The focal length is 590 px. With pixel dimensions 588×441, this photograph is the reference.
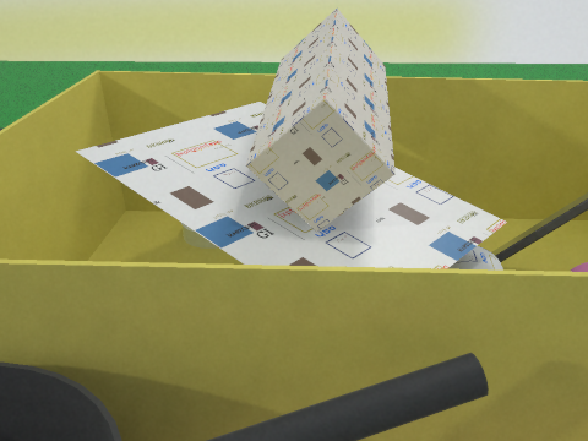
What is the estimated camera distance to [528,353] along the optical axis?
1.020 feet

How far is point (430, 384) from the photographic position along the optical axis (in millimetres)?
265

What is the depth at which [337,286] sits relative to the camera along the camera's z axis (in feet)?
0.993

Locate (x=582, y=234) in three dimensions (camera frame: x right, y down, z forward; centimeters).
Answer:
(33.6, 1.6, 66.4)

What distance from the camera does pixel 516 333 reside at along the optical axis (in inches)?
12.04

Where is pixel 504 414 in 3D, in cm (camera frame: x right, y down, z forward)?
(12.3, 11.4, 33.3)

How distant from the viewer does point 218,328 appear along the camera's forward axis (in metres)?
0.323

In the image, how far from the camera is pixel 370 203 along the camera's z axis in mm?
490

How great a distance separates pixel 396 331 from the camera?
0.312 metres

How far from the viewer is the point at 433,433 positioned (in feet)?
1.130

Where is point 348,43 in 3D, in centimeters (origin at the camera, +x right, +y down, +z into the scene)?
(4.9, -15.6, 53.3)

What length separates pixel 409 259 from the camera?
428 mm
